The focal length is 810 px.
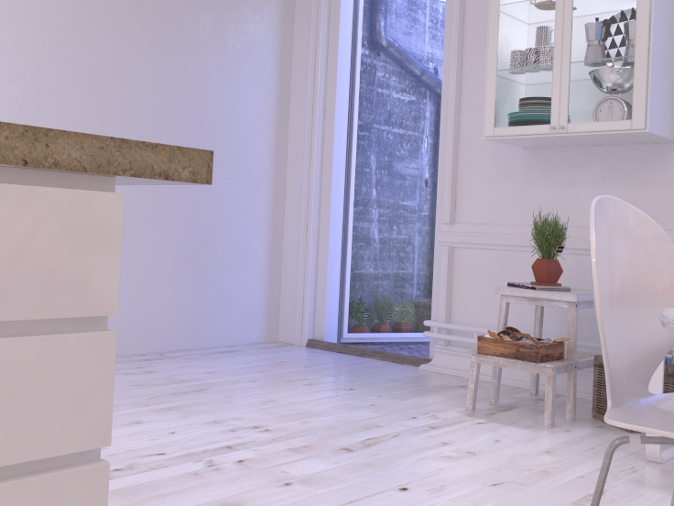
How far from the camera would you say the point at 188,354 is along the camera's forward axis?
4.75m

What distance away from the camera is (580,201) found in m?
4.02

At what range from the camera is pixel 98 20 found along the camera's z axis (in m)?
4.35

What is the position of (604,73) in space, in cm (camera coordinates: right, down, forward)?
(118, -79, 352)

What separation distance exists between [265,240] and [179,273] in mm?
701

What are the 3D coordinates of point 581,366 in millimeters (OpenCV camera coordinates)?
(1044, 483, 3472)

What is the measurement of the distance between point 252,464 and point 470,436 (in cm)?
91

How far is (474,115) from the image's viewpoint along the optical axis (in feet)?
14.6

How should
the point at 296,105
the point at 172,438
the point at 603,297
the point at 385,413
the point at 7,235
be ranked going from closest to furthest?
the point at 7,235 → the point at 603,297 → the point at 172,438 → the point at 385,413 → the point at 296,105

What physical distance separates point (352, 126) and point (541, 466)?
3120 mm

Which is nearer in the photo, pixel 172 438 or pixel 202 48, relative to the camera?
pixel 172 438

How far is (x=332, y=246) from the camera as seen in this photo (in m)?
5.26

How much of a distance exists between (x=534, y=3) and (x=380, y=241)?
7.01 ft

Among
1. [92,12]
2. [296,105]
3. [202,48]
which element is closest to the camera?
[92,12]

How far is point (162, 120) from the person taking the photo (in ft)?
15.4

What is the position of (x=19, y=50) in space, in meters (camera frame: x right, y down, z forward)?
(-1.58, -1.01, 4.04)

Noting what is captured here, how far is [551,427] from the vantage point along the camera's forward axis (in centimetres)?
328

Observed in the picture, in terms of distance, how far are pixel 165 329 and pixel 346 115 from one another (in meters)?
1.80

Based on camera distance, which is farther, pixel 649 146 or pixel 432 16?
pixel 432 16

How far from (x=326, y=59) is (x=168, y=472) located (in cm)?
340

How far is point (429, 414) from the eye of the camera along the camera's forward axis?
11.2 ft

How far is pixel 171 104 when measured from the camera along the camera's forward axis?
4728mm
